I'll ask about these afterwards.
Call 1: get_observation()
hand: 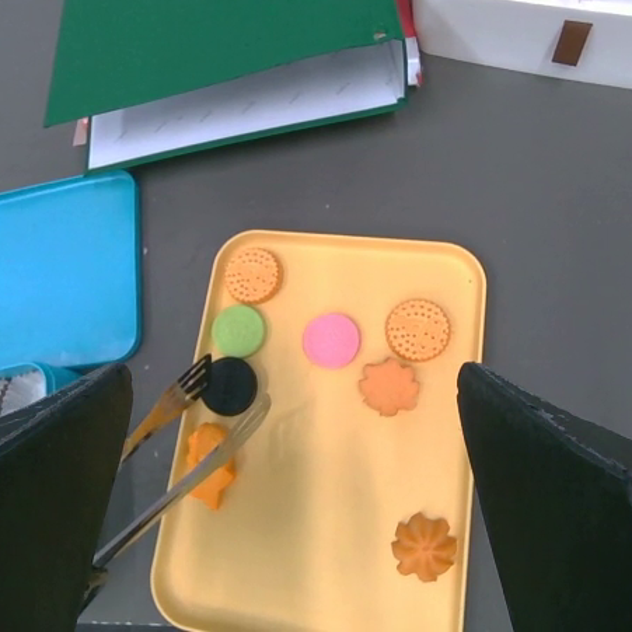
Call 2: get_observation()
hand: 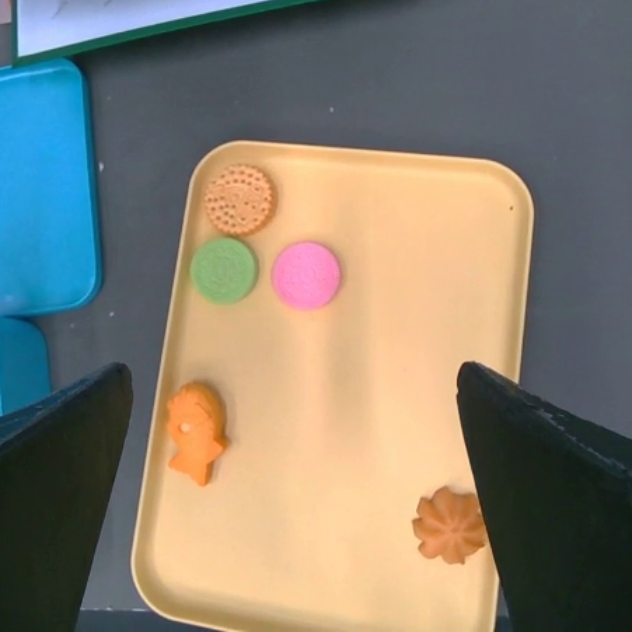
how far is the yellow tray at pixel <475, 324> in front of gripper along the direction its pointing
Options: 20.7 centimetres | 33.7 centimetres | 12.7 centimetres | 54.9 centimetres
12.7 centimetres
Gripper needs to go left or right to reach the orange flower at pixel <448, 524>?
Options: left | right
right
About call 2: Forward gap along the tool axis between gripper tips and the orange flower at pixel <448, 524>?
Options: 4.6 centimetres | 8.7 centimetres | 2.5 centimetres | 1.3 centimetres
2.5 centimetres
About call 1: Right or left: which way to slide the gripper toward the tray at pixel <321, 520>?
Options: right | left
right
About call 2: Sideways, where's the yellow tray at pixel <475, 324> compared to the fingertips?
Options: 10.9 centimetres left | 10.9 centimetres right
10.9 centimetres right
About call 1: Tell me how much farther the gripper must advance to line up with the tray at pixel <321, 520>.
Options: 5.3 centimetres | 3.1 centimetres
5.3 centimetres
